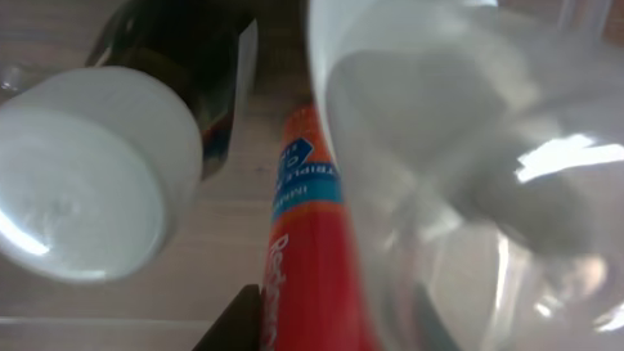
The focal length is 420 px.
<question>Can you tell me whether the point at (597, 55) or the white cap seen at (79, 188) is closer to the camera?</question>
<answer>the white cap seen at (79, 188)</answer>
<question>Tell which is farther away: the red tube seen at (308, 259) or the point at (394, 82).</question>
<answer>the point at (394, 82)</answer>
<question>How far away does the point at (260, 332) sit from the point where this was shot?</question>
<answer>8.2 cm</answer>
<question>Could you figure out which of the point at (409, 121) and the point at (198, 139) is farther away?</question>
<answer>the point at (409, 121)</answer>
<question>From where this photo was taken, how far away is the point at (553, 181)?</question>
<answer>19.8 cm</answer>
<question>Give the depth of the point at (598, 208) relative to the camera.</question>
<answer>20.5 cm</answer>
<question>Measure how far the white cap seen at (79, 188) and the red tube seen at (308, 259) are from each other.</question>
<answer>4.7 cm</answer>
